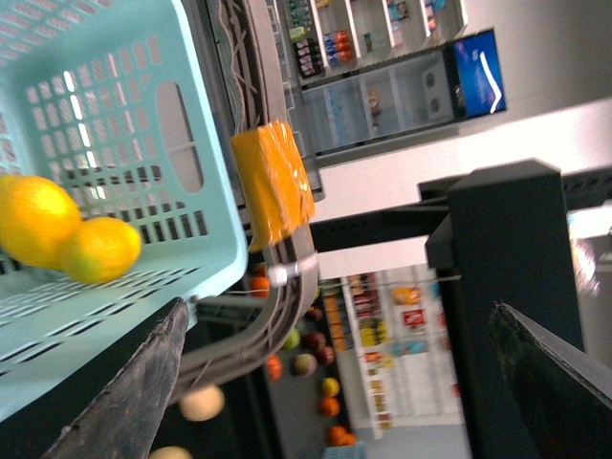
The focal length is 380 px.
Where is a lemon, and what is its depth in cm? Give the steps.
Position in the image: (100, 251)
Edges: (78, 282), (123, 222)
Apparent span = sqrt((123 - 78)**2 + (282 - 222)**2) = 75 px
True span ~ 6.2 cm
Distance from the camera = focal length * true span / apparent span = 380 * 6.2 / 75 = 31.4 cm
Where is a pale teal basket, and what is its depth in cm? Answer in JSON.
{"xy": [143, 57], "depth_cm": 35.3}
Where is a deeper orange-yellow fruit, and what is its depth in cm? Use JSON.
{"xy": [33, 219], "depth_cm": 30.8}
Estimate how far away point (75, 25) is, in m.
0.333
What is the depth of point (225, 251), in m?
0.366
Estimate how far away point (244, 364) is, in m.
0.159
